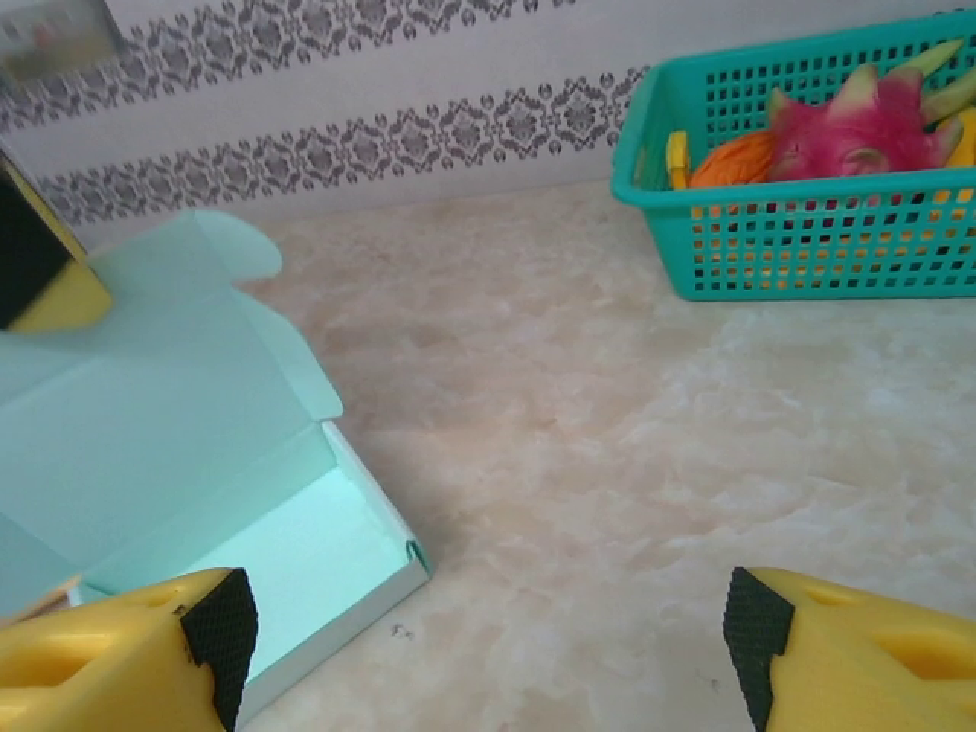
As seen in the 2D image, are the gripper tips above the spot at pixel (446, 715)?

Yes.

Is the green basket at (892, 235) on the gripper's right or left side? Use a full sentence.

The green basket at (892, 235) is positioned to the gripper's right.

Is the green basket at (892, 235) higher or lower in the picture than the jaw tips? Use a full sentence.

The green basket at (892, 235) is higher in the picture.

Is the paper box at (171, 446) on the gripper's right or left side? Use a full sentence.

The paper box at (171, 446) is positioned to the gripper's left.

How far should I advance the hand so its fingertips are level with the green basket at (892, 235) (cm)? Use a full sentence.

For the fingertips to be even with the green basket at (892, 235), the arm must advance 28.0 centimetres.

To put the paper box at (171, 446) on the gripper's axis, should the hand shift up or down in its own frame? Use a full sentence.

In the gripper's own frame, pointing straight at the paper box at (171, 446) requires the gripper to move down.

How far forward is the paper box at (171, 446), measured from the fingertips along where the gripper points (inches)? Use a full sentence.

The approach-axis offset between the TCP and the paper box at (171, 446) is 7.5 inches.

